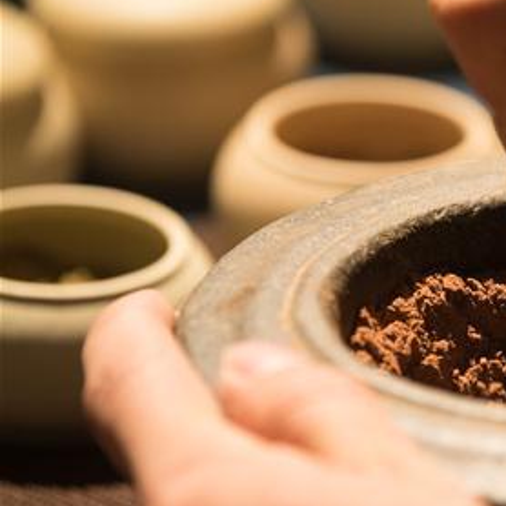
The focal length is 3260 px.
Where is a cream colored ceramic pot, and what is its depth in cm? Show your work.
Location: (341, 142)
Edges: (213, 179), (483, 106)
Size in the image = √((483 - 213)² + (179 - 106)²) = 280 px
Actual size ≈ 6.6 cm
Distance = focal length · actual size / size in the image = 3260 · 6.6 / 280 = 76.8 cm
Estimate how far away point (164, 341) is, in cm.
57.9
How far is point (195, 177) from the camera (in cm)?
85.3
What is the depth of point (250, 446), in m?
0.546
